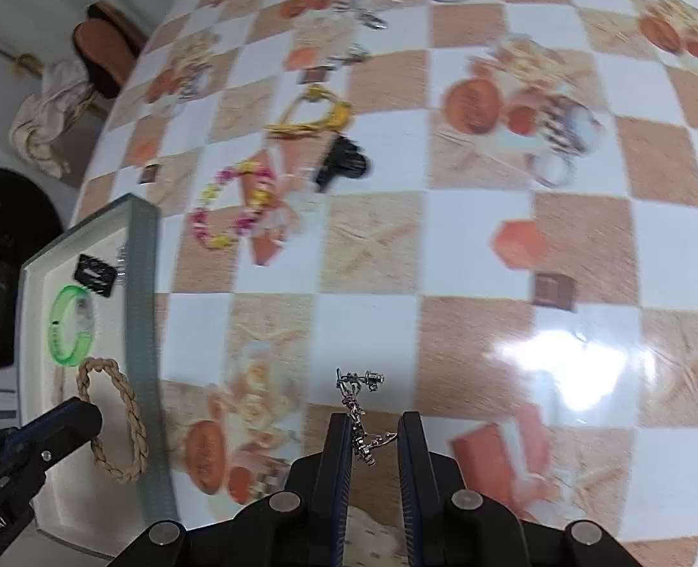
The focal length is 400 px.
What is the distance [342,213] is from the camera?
0.248 metres

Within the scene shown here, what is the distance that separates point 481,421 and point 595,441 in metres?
0.064

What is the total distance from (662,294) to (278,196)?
9.91 inches

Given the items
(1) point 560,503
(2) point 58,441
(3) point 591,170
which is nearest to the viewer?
(2) point 58,441

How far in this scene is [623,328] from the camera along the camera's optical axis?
0.567 feet

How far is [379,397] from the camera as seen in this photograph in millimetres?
210

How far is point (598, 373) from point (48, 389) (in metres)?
0.475

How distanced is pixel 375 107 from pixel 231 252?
0.474ft

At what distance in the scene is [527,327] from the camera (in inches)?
7.57

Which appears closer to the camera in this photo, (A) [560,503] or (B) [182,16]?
(A) [560,503]

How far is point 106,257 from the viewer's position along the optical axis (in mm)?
319

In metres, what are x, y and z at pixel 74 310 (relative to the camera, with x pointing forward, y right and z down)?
(0.318, -0.270, 0.018)

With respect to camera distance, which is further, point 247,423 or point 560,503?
point 247,423

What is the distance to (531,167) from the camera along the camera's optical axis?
0.213m

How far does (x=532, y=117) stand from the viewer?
0.724 ft

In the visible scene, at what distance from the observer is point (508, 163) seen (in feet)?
0.718

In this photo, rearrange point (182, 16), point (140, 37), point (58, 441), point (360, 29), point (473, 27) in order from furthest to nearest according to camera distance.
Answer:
point (140, 37) > point (182, 16) > point (360, 29) > point (473, 27) > point (58, 441)

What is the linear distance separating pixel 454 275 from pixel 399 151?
92 millimetres

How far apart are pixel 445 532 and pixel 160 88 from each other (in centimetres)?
47.4

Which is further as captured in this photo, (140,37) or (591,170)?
(140,37)

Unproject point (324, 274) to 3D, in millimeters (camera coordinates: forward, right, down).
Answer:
(241, -15, -6)

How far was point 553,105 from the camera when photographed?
21.8 centimetres

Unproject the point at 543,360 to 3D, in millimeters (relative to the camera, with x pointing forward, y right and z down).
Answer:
(185, 101, 38)
